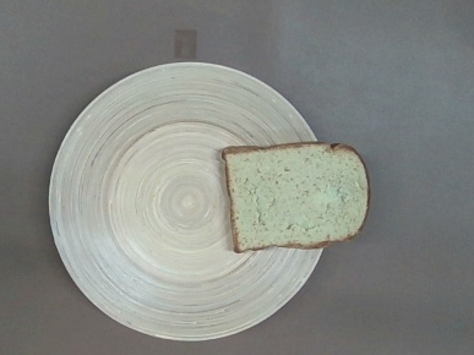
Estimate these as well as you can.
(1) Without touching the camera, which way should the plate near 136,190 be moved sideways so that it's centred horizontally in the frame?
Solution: right
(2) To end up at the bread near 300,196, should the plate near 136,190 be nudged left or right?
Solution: right
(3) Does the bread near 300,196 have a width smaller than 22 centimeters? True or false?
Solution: true
